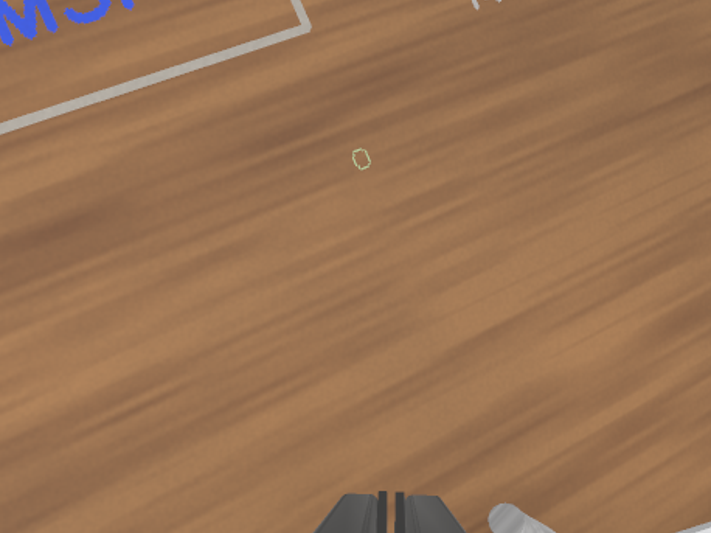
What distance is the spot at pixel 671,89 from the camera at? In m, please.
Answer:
approx. 0.135 m
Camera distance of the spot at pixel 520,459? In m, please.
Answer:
approx. 0.119 m
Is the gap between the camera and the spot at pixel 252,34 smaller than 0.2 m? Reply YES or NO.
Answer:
YES
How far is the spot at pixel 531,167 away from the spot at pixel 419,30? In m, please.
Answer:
approx. 0.029 m
